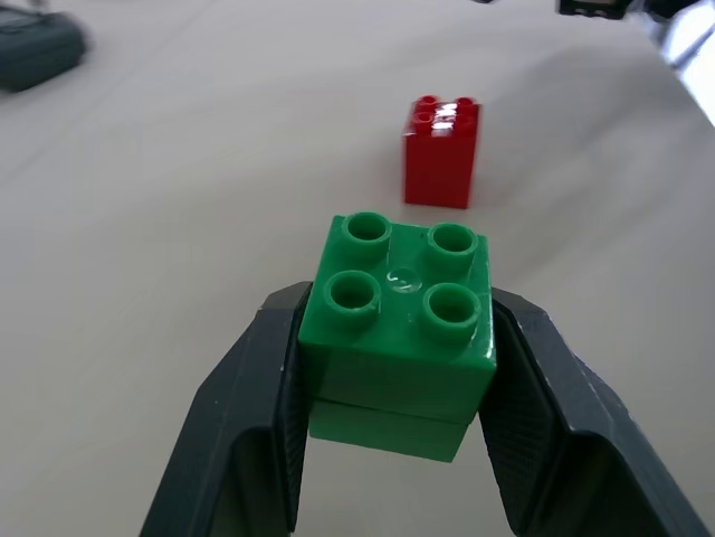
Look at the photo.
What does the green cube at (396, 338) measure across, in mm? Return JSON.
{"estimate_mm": 32}
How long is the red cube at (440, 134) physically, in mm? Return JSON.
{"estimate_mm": 49}
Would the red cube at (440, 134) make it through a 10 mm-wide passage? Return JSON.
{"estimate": false}
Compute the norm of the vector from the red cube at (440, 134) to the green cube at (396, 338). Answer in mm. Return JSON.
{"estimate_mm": 145}
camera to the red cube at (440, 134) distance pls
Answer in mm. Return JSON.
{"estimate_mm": 195}
